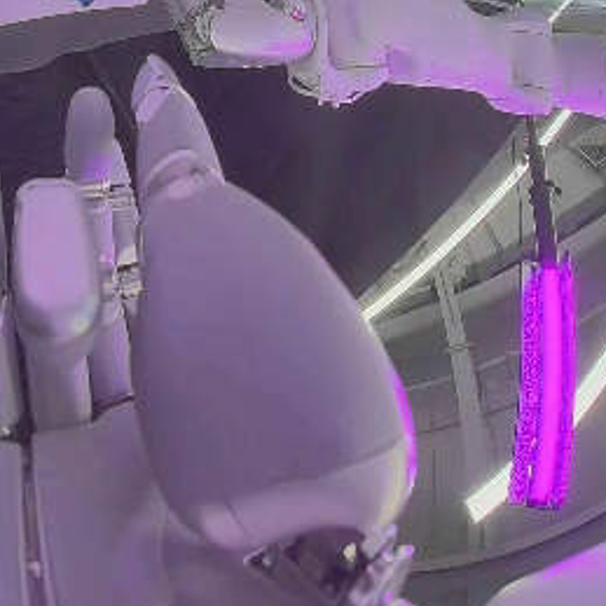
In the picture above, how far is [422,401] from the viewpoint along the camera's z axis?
282.2 centimetres

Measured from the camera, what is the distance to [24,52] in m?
0.17

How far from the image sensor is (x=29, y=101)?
1.515ft

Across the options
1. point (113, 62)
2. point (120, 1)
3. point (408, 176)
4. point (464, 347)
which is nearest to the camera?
point (120, 1)

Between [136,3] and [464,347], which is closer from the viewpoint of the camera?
[136,3]

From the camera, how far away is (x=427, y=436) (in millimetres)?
2934

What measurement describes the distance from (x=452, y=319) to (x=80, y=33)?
9.590 ft

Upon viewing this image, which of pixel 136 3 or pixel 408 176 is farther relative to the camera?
pixel 408 176

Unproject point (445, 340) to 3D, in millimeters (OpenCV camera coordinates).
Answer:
(1274, 304, 2813)

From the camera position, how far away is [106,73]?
0.64 meters

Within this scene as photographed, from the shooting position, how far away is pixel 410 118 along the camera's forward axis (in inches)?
46.04

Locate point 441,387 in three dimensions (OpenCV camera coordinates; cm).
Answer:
(123.6, 62.4, 280.5)

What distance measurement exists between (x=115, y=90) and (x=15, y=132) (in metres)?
0.31

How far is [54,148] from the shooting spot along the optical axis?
1.803 feet

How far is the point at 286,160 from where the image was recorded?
3.661 ft

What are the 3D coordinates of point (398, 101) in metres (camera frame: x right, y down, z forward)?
(0.407, -0.589, 1.132)

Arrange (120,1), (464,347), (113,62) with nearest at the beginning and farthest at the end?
(120,1), (113,62), (464,347)

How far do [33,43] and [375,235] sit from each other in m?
1.30

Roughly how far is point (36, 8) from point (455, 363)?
2846mm

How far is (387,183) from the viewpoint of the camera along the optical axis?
1.27 metres

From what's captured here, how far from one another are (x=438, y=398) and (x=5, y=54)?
10.468ft

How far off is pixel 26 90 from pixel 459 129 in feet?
5.09
